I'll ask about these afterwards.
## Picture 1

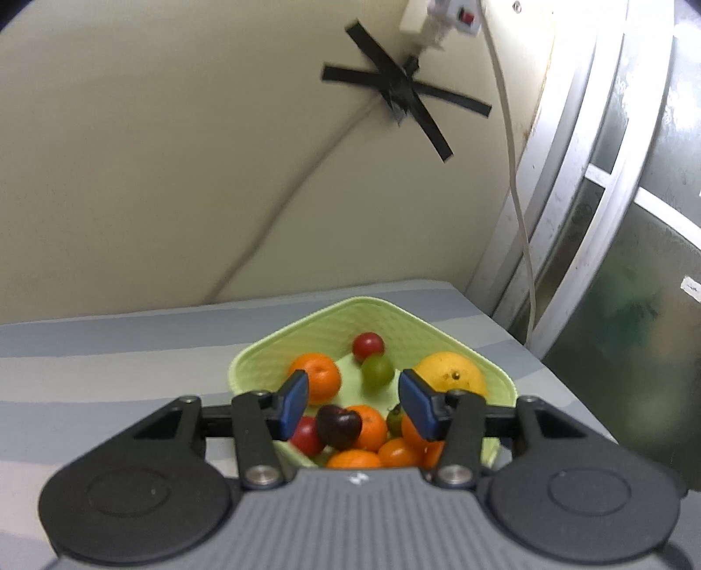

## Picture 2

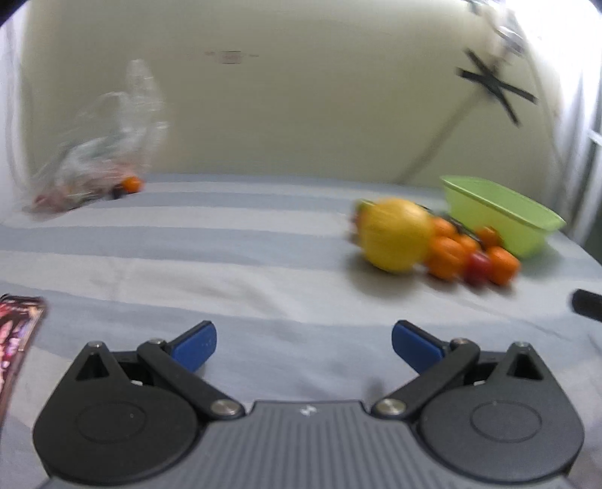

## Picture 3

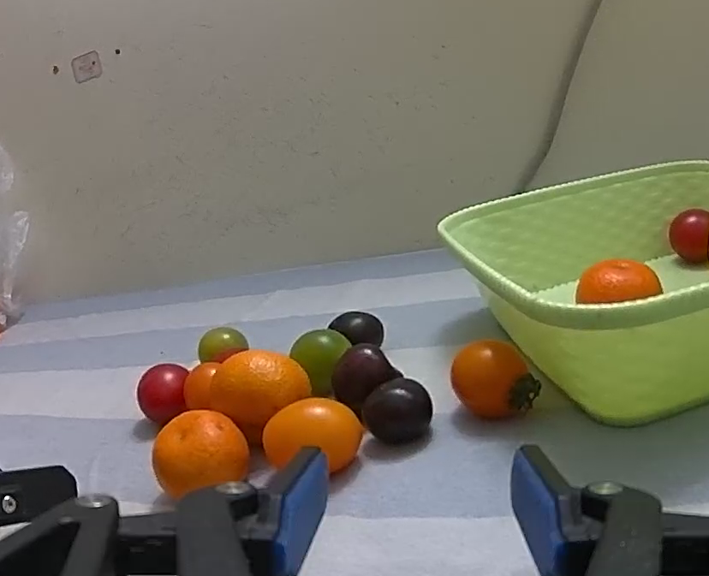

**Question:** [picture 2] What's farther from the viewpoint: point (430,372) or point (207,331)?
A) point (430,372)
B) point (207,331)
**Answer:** B) point (207,331)

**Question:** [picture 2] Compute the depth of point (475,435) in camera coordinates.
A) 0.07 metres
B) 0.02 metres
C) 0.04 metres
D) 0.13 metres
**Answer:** C) 0.04 metres

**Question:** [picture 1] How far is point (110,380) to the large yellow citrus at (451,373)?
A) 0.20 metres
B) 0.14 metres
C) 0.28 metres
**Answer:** C) 0.28 metres

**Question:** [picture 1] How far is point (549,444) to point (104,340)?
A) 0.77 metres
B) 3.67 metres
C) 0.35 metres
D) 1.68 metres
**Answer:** C) 0.35 metres

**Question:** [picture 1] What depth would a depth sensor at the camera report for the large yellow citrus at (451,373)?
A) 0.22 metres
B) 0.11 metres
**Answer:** A) 0.22 metres

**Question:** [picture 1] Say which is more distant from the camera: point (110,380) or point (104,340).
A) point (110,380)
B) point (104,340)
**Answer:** B) point (104,340)

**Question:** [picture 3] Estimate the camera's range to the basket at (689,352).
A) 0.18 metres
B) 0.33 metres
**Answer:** A) 0.18 metres

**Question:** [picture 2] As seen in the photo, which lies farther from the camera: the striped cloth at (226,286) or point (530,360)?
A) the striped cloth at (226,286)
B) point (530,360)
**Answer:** A) the striped cloth at (226,286)

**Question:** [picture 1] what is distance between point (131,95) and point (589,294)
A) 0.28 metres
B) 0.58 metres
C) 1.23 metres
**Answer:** B) 0.58 metres

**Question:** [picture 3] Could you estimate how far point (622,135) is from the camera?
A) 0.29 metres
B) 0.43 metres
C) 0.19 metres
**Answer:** B) 0.43 metres

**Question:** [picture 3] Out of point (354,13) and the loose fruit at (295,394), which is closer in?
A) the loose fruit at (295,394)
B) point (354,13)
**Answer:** A) the loose fruit at (295,394)

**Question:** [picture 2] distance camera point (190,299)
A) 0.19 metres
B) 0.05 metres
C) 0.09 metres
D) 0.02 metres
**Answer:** A) 0.19 metres

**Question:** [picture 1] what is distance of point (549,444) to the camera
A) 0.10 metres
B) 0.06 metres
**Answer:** B) 0.06 metres

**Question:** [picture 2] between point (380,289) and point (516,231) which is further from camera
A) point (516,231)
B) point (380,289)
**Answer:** A) point (516,231)

